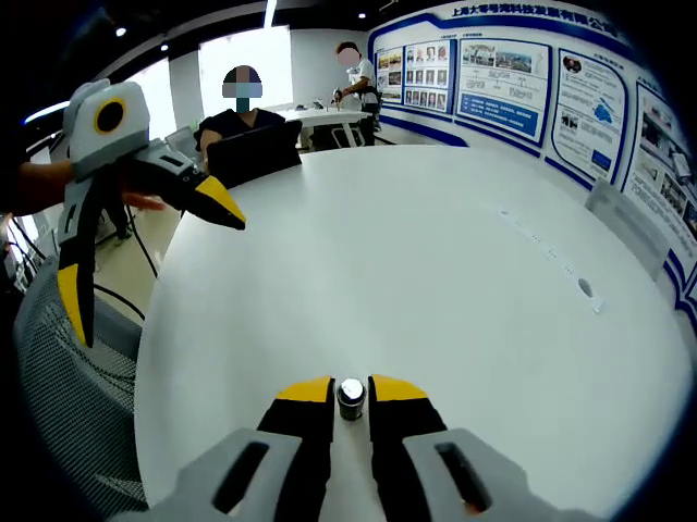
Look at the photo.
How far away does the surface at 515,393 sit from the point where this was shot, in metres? Roughly 0.140 m from the viewpoint.
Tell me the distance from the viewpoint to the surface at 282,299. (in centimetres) It's about 22.2 cm away.
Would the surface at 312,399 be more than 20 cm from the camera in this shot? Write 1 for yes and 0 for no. 0
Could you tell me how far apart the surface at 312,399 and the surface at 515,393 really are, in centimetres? 17.5 cm or so.
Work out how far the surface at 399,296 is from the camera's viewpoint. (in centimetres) Looks like 22.4 cm.
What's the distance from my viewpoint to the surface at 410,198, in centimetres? About 38.3 cm from the camera.
